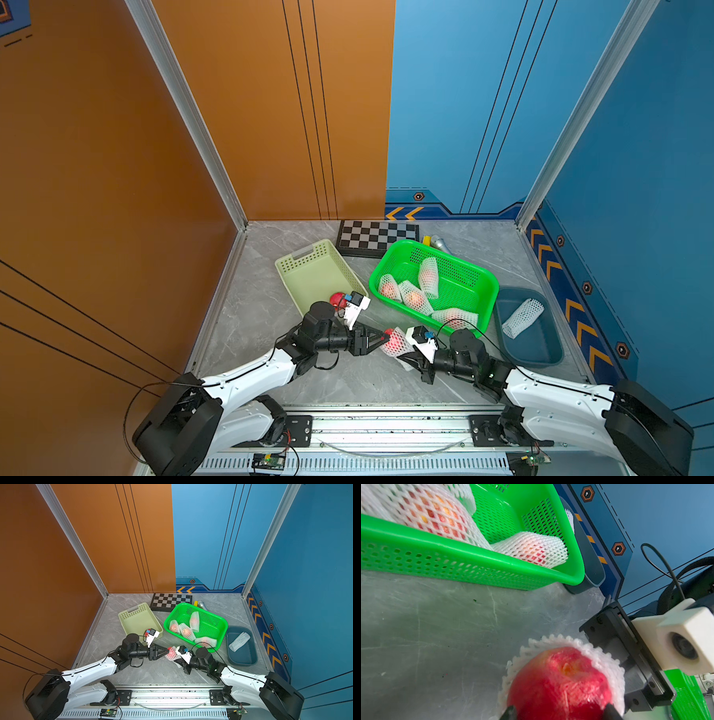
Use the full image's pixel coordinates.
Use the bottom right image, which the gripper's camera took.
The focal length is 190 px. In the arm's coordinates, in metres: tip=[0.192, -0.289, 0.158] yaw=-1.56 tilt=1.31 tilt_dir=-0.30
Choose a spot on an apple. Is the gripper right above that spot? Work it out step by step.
Apple: at (558, 705)
Spot straight below the gripper: (561, 714)
Offset right in the image: about -0.013 m
Offset up in the image: about 0.000 m
Image right, in the arm's axes = (cos(yaw), sin(yaw)) = (cos(-1.56), sin(-1.56)) = (0.011, -1.000)
Image up, in the arm's axes = (-sin(yaw), cos(yaw)) = (1.000, 0.011)
Move = offset right * image right + offset up * image up = -0.013 * (0.011, -1.000) + 0.000 * (1.000, 0.011) = (0.000, 0.013) m
Goal = tip + move = (0.192, -0.289) + (0.000, 0.013) = (0.192, -0.276) m
Distance to move = sqrt(0.000^2 + 0.013^2) = 0.013 m
Lined up (within 0.02 m)? 0.013 < 0.02, so yes
